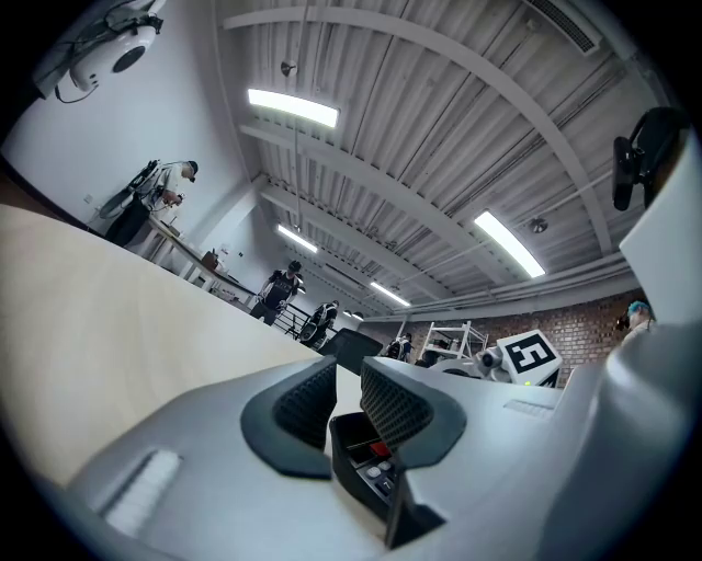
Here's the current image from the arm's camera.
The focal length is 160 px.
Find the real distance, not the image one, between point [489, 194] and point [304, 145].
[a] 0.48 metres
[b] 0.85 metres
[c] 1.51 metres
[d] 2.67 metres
[d] 2.67 metres

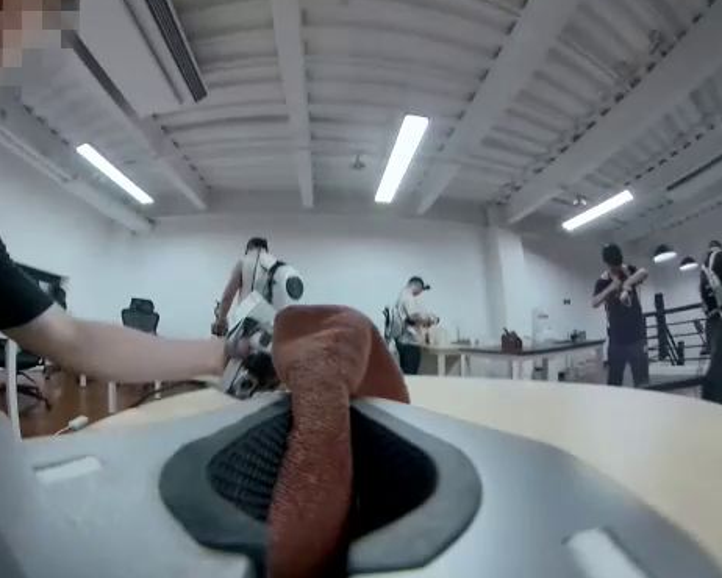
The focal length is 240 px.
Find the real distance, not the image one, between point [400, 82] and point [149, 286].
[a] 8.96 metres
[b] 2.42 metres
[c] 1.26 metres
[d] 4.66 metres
[d] 4.66 metres

